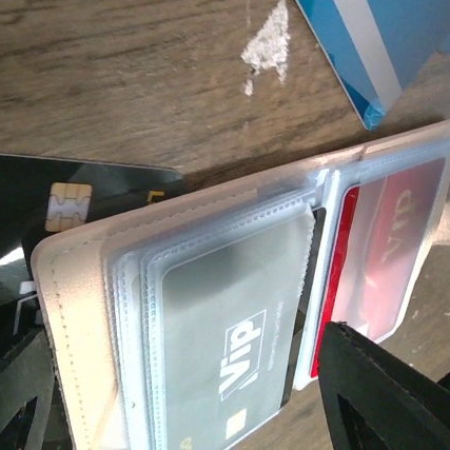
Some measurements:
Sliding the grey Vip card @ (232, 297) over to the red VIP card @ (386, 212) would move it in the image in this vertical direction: up.
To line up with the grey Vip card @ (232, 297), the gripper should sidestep right.
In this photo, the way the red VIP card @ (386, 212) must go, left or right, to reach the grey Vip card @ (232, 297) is left.
